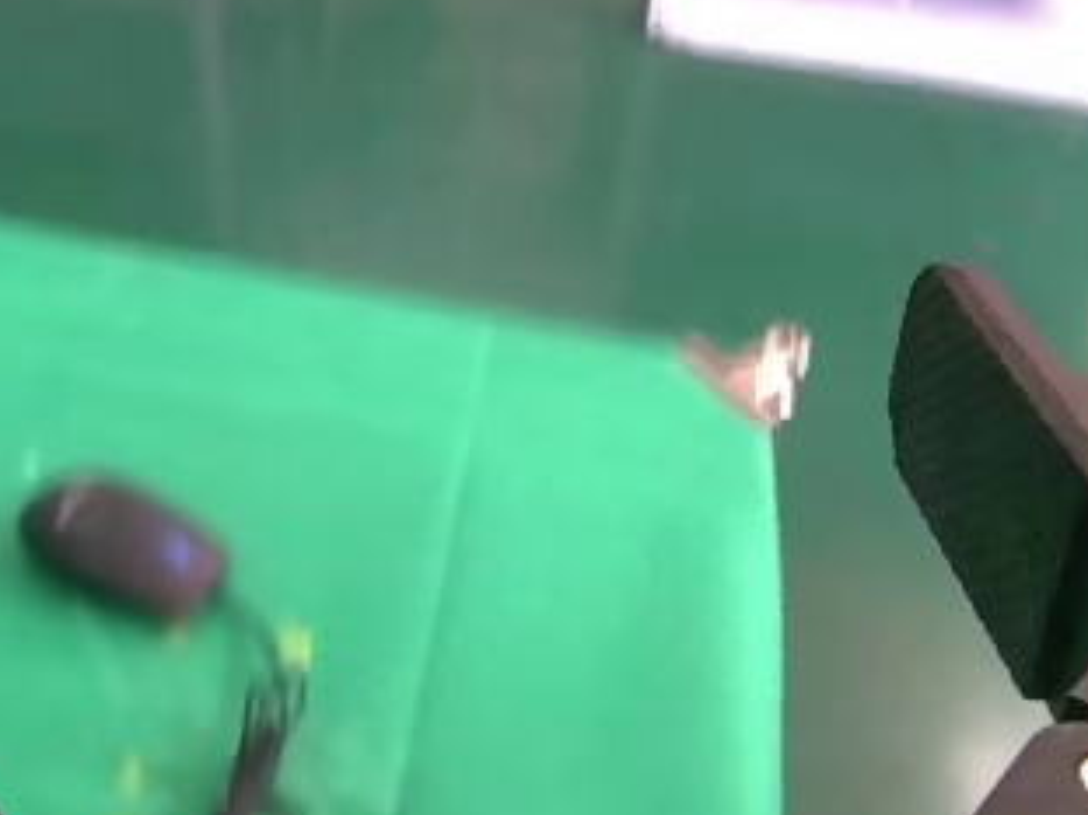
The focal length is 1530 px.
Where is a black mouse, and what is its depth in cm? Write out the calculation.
Pixel: (106, 536)
Endpoints: (33, 499), (214, 590)
Apparent size = sqrt((214 - 33)^2 + (590 - 499)^2) = 203 px
Actual size: about 9.3 cm
Depth = focal length * actual size / apparent size = 1530 * 9.3 / 203 = 70.1 cm
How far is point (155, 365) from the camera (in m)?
0.778
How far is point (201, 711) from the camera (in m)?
0.620
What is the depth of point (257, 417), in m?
0.752
